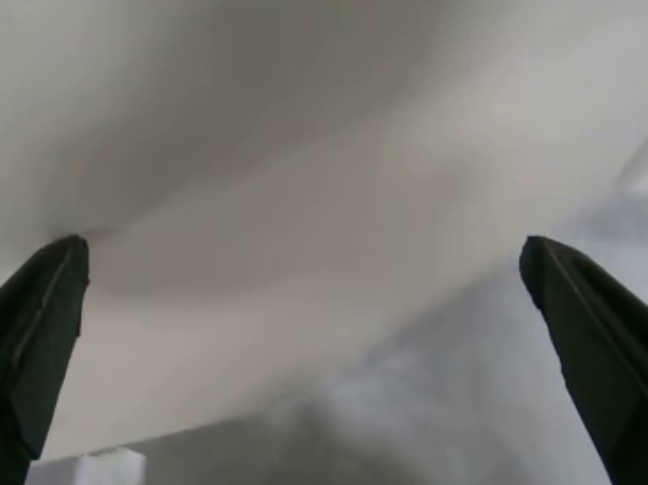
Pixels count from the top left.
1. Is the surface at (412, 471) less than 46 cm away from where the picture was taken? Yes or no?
no
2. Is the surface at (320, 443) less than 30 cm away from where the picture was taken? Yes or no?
no
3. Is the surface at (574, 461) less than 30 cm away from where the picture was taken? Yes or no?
no
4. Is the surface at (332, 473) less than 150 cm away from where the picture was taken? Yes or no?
yes
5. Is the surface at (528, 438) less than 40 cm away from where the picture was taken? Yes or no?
no
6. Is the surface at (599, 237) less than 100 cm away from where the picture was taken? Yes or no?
yes
